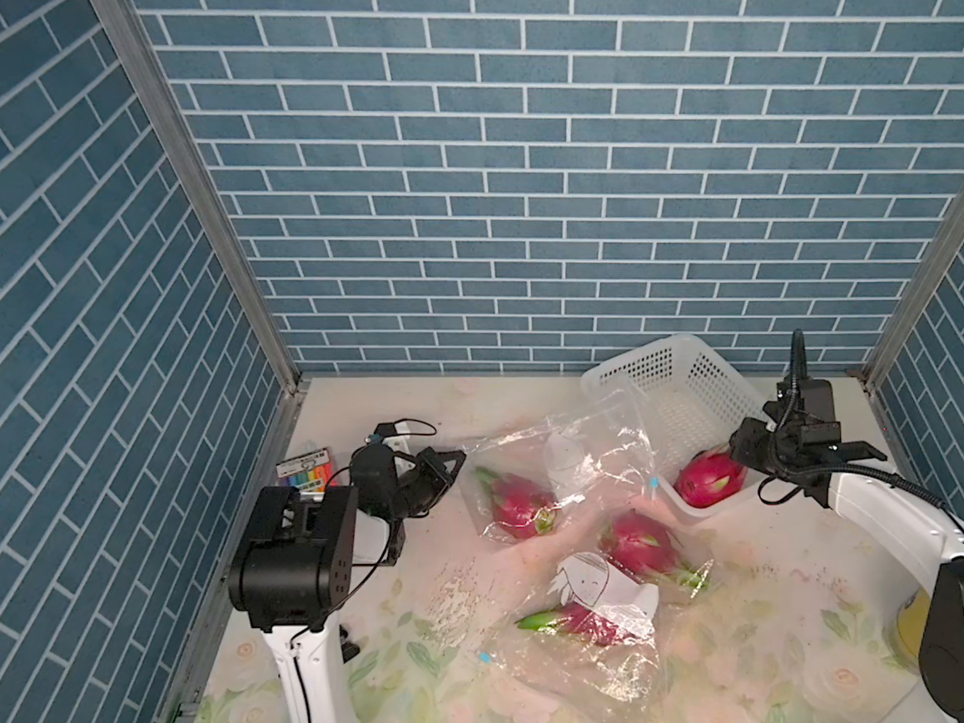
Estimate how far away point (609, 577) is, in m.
0.864
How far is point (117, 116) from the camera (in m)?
0.790
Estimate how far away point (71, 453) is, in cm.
70.5
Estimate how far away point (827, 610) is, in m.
0.926
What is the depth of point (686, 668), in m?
0.870
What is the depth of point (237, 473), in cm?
108.3
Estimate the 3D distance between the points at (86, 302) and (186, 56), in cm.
36.3
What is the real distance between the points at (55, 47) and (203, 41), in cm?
17.2
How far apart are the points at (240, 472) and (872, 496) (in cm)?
99.8
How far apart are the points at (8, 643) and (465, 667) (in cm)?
50.7
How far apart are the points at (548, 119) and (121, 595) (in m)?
0.861
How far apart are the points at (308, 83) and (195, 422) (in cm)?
52.2
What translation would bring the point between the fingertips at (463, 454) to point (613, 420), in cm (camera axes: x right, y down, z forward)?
25.1, -5.7, 0.8
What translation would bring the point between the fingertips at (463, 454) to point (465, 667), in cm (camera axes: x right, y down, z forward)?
2.8, 29.6, -15.5
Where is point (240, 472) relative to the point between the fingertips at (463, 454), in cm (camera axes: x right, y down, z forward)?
-40.5, 3.5, 6.2
